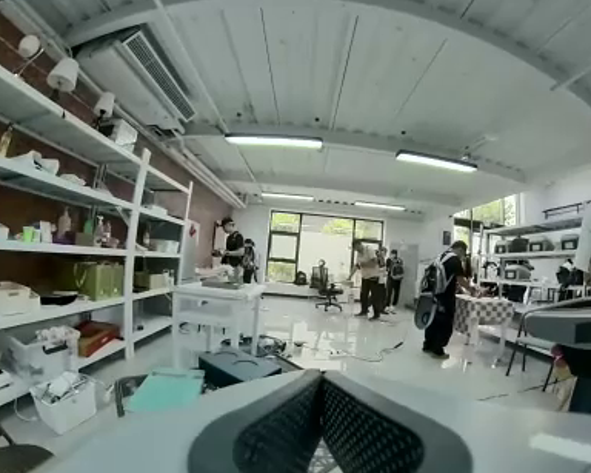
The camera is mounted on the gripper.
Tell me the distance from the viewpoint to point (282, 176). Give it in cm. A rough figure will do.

497cm

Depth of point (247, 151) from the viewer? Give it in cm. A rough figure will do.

402cm

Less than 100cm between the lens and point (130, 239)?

no

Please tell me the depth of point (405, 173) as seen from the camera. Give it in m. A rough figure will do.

4.06m

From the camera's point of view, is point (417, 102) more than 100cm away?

yes

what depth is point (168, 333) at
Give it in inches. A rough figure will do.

104in

